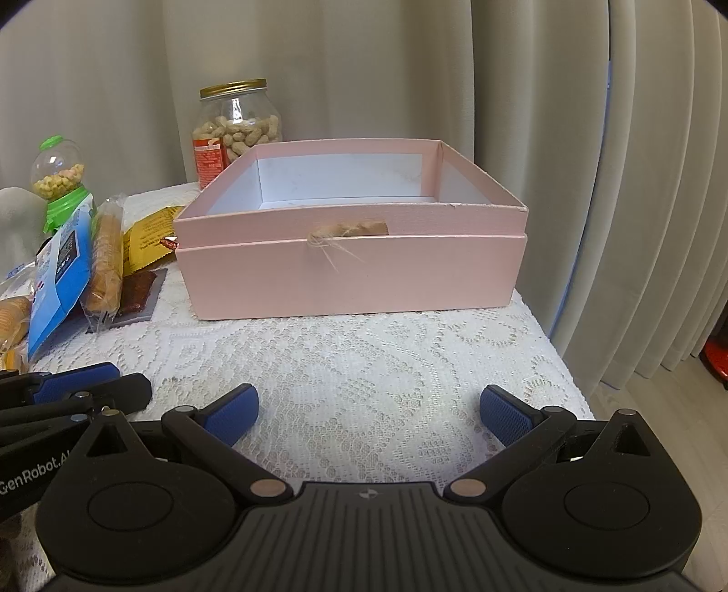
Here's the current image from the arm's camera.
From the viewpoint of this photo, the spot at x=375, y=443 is 135 mm away.
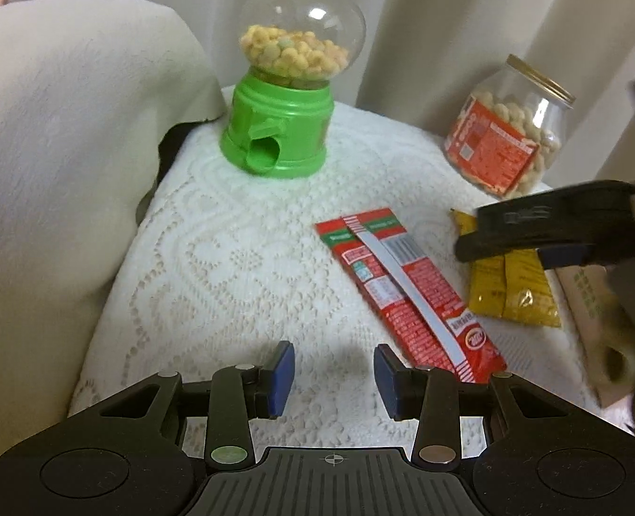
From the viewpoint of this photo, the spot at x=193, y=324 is 164 mm away.
